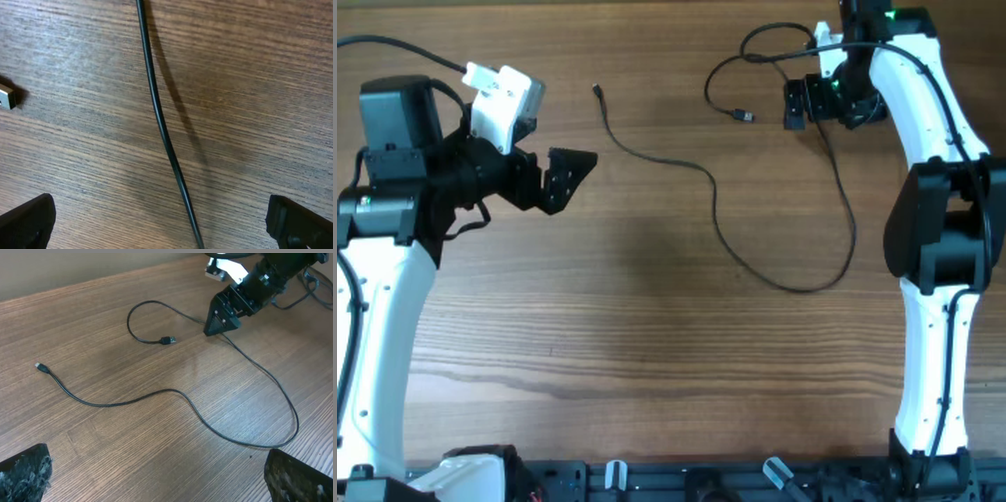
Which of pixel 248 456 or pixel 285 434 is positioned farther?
pixel 285 434

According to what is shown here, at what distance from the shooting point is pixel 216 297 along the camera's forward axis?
38.4cm

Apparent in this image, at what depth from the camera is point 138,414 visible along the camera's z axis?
368 mm

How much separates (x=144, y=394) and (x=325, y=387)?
0.426 metres

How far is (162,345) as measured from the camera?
0.455m

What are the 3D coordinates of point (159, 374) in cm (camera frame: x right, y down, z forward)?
(-1.3, -0.4, 41.7)

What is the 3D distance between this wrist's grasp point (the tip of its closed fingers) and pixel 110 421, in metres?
0.271

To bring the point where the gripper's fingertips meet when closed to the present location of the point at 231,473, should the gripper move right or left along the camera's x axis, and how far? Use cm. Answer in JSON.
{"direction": "right", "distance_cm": 10.7}

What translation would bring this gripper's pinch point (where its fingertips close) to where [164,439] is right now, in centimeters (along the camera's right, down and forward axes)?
(-0.1, 6.5, 26.4)

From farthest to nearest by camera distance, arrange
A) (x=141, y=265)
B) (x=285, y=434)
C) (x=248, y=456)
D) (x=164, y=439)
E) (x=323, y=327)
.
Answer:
(x=323, y=327)
(x=141, y=265)
(x=285, y=434)
(x=248, y=456)
(x=164, y=439)

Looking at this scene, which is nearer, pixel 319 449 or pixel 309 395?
pixel 319 449

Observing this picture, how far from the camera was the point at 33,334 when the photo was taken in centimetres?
38.8

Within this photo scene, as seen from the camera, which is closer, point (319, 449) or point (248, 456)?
point (248, 456)

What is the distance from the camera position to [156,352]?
1.448 feet

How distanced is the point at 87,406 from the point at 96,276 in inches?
12.86

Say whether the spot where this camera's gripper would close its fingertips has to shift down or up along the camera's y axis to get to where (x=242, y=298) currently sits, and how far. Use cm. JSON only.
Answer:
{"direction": "up", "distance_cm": 16.7}

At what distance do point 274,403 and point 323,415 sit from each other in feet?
0.384

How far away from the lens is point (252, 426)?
0.415 meters

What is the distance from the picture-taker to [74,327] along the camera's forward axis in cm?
41.8

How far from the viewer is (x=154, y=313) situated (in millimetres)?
494

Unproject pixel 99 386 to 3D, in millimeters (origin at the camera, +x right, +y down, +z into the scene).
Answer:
(-112, 16, 374)

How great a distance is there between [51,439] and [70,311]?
251 millimetres

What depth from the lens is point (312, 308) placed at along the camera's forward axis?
0.684 m

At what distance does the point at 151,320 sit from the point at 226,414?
246mm

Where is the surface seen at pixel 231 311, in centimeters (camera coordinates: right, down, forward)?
(11.0, -11.1, 38.4)

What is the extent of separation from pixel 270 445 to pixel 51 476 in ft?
1.173

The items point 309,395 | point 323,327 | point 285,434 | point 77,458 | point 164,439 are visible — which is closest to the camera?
point 77,458
